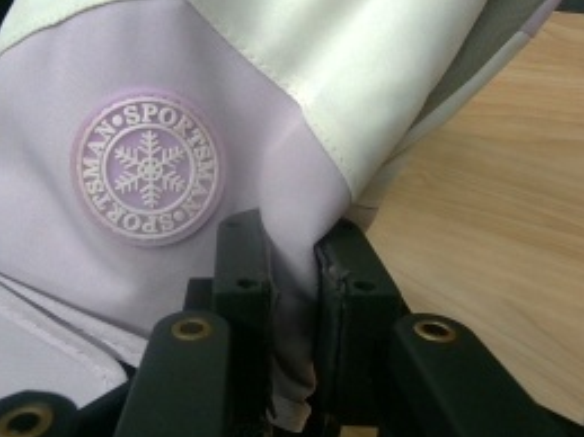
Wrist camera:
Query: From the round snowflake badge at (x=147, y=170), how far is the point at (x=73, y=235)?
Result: 2.4cm
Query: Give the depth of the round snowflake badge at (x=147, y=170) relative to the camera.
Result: 9.9cm
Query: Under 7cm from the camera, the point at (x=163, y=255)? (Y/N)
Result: N
